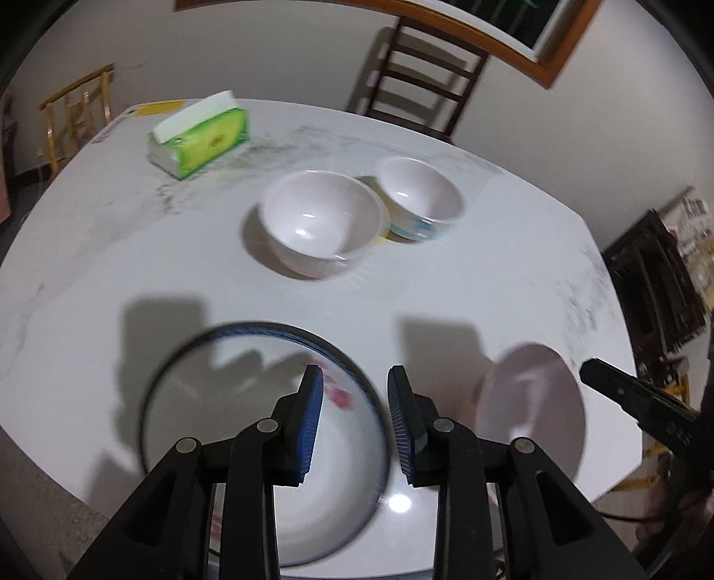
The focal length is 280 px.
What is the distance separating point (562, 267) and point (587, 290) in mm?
89

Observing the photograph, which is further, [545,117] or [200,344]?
[545,117]

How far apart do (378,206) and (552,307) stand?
0.325m

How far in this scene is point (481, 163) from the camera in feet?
1.682

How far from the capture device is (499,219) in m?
0.420

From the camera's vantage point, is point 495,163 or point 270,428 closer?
point 270,428

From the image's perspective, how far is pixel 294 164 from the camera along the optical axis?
1.157ft

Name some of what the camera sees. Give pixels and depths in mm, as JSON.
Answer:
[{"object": "flowered plate", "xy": [250, 401], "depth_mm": 200}, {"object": "green tissue box", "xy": [201, 138], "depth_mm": 274}, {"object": "pink-rimmed bowl", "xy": [531, 401], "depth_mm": 224}]

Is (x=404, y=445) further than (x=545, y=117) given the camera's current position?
No

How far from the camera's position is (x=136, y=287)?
0.219 m

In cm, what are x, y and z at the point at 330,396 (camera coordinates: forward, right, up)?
(20.2, -1.9, -7.2)

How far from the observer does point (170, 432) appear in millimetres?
164

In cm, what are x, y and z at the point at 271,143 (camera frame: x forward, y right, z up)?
(36.8, -13.3, 25.3)

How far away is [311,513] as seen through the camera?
167 millimetres

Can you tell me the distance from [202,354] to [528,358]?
280mm

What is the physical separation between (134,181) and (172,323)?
0.257 metres

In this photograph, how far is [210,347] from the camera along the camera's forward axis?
0.648 feet

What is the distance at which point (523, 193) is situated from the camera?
511mm
